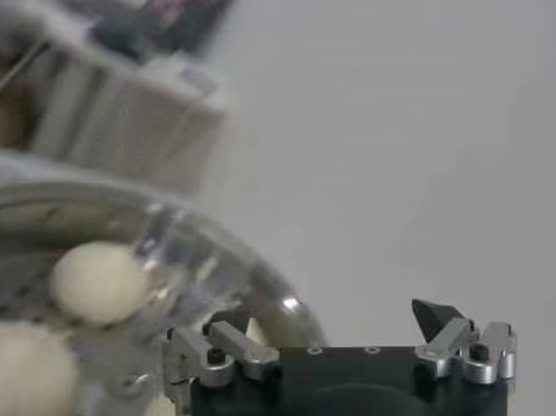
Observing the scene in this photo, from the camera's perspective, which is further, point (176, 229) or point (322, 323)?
point (322, 323)

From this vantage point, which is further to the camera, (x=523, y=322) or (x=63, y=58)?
(x=63, y=58)

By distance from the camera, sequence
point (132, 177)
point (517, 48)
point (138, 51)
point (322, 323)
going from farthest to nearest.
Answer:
1. point (132, 177)
2. point (138, 51)
3. point (322, 323)
4. point (517, 48)

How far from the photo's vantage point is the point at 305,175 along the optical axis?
0.72m

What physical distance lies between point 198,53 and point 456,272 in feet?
2.82

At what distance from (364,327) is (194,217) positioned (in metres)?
0.31

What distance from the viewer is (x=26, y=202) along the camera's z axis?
32.4 cm

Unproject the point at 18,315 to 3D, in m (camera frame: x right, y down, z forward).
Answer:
(-0.191, 0.080, 0.310)

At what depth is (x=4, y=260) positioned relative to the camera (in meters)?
0.33

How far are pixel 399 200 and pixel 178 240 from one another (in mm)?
331

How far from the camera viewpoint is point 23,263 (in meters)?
0.34

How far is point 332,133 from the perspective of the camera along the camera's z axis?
2.301 ft

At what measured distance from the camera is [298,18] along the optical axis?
2.743ft

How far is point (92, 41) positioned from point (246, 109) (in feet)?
1.00

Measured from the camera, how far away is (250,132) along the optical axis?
854 mm

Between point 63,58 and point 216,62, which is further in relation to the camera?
point 216,62

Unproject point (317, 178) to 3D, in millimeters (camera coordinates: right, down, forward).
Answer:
(72, -52, 701)

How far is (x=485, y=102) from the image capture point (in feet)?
1.73

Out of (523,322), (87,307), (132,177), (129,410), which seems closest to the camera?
(129,410)

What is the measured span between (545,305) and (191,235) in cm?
39.9

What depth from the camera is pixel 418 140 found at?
0.58m

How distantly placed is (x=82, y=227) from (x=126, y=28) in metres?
0.73

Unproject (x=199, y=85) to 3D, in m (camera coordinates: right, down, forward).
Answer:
(-0.167, -0.264, 0.885)
